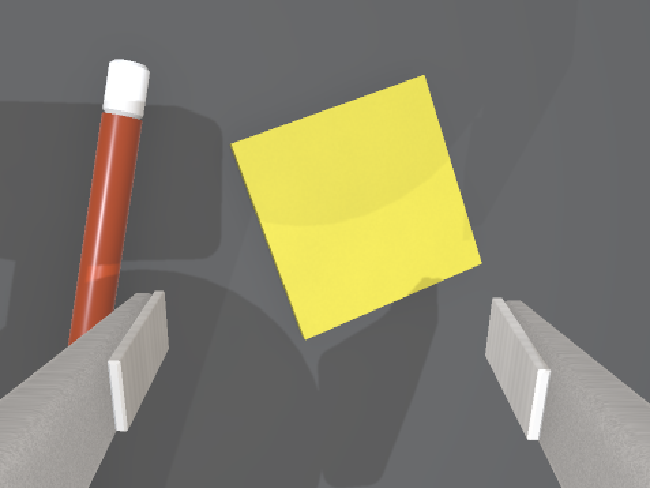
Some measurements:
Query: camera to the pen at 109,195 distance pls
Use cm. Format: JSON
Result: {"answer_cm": 14}
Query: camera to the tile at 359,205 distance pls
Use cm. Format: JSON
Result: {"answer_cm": 16}
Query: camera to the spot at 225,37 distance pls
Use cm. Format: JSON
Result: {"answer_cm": 15}
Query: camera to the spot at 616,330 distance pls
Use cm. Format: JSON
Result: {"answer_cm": 19}
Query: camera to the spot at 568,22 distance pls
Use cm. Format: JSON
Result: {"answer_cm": 17}
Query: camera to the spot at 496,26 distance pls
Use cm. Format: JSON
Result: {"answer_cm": 17}
